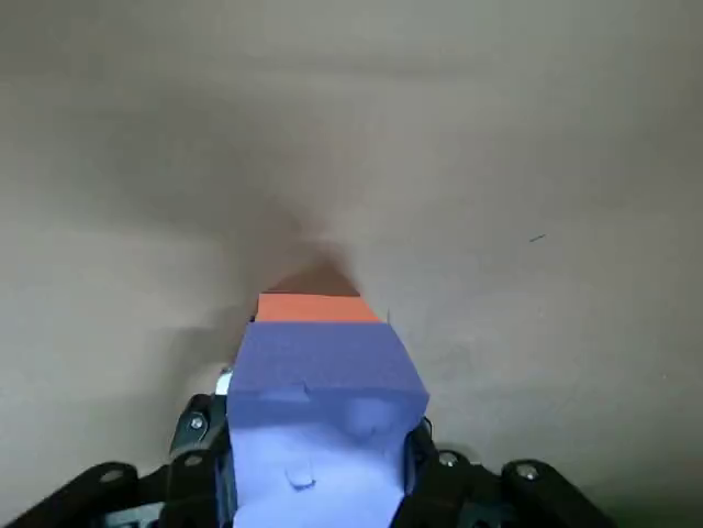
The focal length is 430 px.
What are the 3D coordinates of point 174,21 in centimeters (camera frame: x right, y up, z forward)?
(-9.0, 12.3, 21.2)

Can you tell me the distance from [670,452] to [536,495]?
30.3cm

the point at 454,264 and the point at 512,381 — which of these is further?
the point at 512,381

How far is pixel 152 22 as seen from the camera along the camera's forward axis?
21.0cm

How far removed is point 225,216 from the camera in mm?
233

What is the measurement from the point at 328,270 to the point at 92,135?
0.141m

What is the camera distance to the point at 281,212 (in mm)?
237

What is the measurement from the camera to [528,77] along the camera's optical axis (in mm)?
243

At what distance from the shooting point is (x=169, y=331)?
0.240 meters

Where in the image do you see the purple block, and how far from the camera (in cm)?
(320,375), 12.9 cm

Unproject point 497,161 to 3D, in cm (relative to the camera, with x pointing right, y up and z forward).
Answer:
(8.5, 6.2, 25.0)

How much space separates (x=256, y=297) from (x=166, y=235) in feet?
0.193

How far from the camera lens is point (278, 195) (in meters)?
0.235

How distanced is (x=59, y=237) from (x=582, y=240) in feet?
0.994

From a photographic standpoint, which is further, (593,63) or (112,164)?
(593,63)

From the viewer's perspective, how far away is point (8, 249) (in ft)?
0.720

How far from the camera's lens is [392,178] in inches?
9.54

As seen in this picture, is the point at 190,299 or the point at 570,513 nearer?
the point at 570,513
